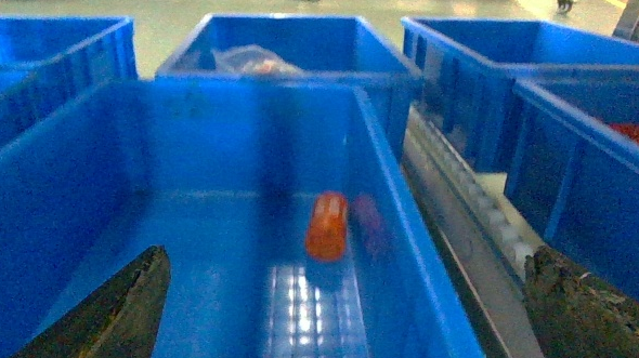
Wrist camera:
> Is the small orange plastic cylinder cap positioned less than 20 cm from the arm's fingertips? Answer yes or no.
no
